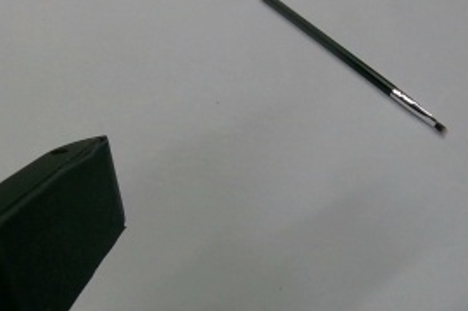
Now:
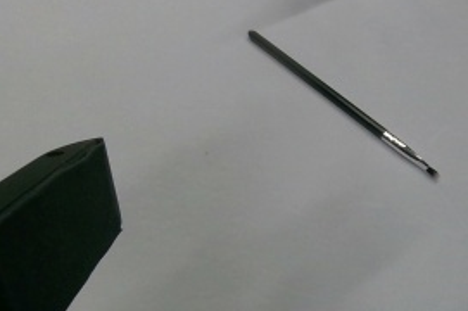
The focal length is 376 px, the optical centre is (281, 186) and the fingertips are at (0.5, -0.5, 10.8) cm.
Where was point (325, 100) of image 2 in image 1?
[335, 58]
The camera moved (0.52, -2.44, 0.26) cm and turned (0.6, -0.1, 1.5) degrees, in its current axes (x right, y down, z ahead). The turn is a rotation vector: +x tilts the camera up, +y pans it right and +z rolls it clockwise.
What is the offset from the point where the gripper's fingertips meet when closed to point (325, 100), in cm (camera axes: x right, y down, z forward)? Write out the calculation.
Match in image 1: (335, 58)
Lens distortion: small
Corrected for the turn = (335, 58) rotated by (-0.6, 0.1, -1.5) degrees = (332, 61)
Parallax in y = 61 − 100 = -39 px
Pixels from centre = 61 − 186 = -125 px
Depth = (focal length × move down − pixels from centre × move ahead) ÷ parallax = (376 × (-2.44) − (-125) × 0.26) ÷ (-39) = (-917.44 − (-32.5)) ÷ (-39) = -884.94 ÷ (-39) = 22.7 cm
Right of the camera = (x − centre x) × depth ÷ focal length = (325 − 281) × 22.7 ÷ 376 = 2.7 cm
Down from the camera = (y − centre y) × depth ÷ focal length = (100 − 186) × 22.7 ÷ 376 = -5.2 cm
From the fingertips = (right, down, depth) − fingertips = (2.7, -5.2, 22.7) − (0.5, -0.5, 10.8) = (2.2, -4.7, 11.9) cm
Would closing now pinch that exact spot? no
